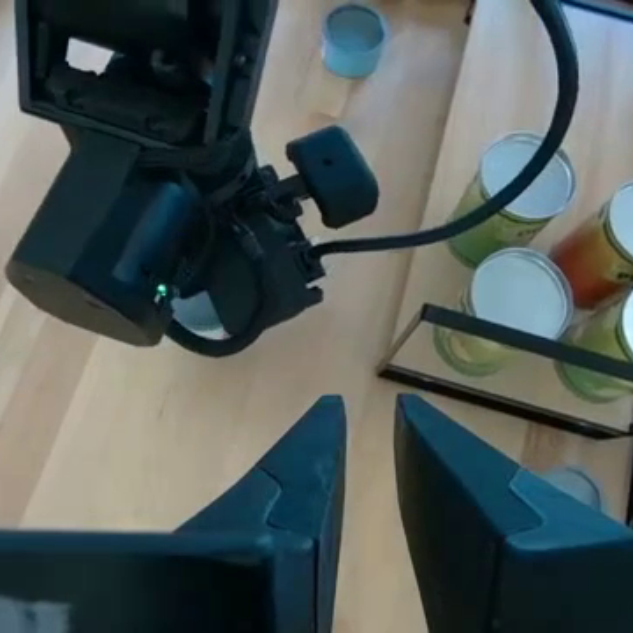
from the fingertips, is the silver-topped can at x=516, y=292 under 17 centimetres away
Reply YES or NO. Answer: NO
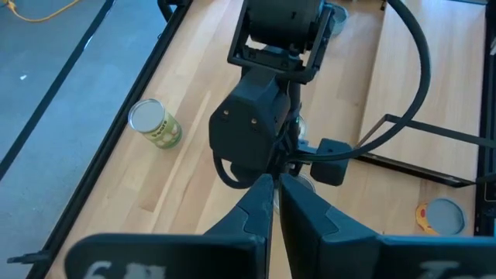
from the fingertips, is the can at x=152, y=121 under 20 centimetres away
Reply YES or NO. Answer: NO
